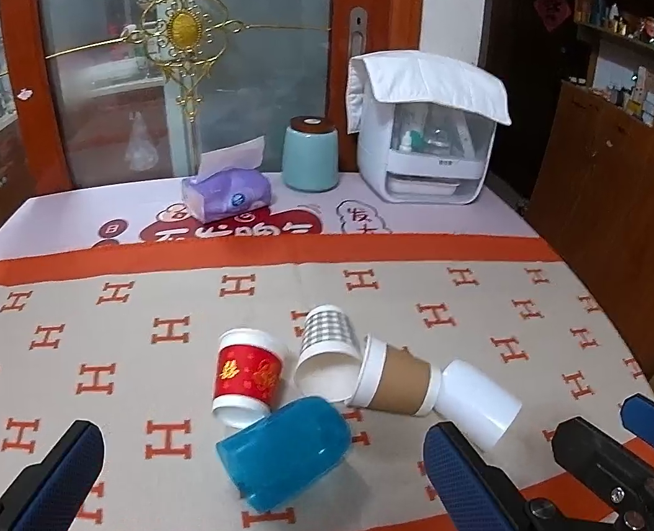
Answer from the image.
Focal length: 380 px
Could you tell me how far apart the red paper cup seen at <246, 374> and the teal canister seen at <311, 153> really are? approx 0.479m
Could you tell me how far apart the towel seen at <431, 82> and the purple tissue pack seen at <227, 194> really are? approx 0.403m
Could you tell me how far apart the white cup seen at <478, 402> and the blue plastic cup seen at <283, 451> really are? approx 0.189m
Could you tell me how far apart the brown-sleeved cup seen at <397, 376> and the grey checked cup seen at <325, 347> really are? approx 0.072m
